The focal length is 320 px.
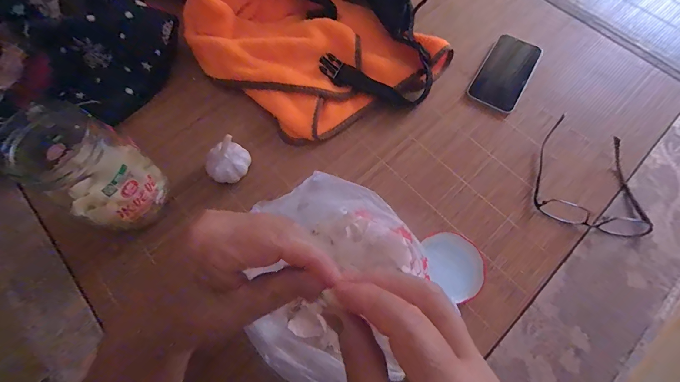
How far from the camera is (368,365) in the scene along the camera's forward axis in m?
0.168

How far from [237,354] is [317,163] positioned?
0.254 metres

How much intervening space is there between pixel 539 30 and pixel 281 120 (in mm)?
457

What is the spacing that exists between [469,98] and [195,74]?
418mm

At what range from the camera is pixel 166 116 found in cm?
47.4

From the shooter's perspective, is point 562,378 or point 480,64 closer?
point 562,378

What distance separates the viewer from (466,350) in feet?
0.504

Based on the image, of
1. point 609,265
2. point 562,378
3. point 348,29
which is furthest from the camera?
point 348,29

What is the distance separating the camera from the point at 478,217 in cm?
41.4

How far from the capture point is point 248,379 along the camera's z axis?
0.358m

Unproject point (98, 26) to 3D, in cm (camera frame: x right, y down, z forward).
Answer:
(-34.4, -23.4, 45.9)

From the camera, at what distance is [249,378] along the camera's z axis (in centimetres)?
35.8

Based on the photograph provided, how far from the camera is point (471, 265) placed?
0.373 meters

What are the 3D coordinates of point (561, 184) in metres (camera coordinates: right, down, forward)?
(0.299, -0.009, 0.434)

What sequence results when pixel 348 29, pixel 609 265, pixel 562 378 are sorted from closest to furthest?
1. pixel 562 378
2. pixel 609 265
3. pixel 348 29

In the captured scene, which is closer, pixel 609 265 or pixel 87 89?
pixel 609 265

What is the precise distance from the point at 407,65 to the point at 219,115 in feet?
0.964

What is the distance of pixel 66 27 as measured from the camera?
457mm

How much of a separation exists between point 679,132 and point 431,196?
0.383 meters

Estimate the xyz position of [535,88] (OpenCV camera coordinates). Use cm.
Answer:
(29.6, -15.5, 48.7)

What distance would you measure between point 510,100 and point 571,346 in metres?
0.331

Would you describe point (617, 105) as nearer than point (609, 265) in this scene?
No

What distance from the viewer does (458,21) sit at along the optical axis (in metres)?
0.556
